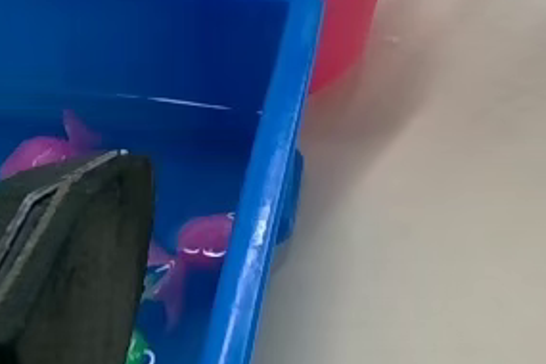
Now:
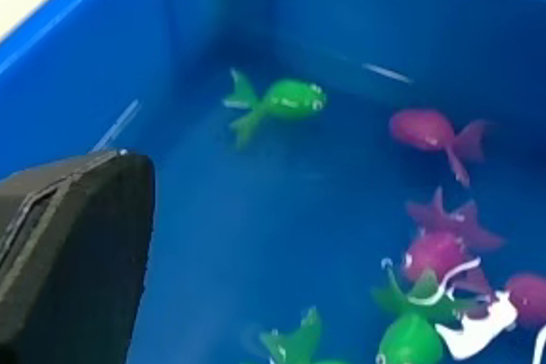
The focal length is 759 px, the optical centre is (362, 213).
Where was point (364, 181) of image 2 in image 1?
hidden
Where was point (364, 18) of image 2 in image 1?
out of view
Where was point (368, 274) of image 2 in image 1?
hidden
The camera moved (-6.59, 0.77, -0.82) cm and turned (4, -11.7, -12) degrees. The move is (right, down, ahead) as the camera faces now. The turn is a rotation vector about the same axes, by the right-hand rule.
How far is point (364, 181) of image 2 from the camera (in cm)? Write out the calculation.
Same point in image 1: hidden, so can't triangulate
Depth by eye ≈ 27.3 cm
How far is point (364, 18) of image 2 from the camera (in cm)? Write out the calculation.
Same point in image 1: out of view, so can't triangulate
Depth by eye ≈ 27.9 cm
